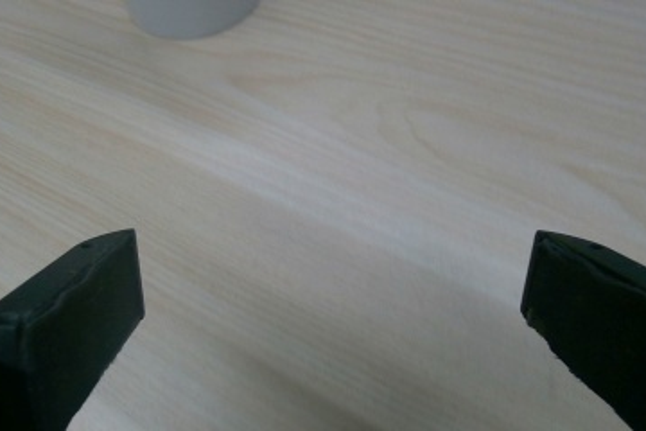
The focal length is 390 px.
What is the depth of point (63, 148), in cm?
18.7
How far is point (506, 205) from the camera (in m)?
0.157
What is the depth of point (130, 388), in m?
0.134
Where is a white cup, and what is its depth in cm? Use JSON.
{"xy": [173, 18], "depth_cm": 21.9}
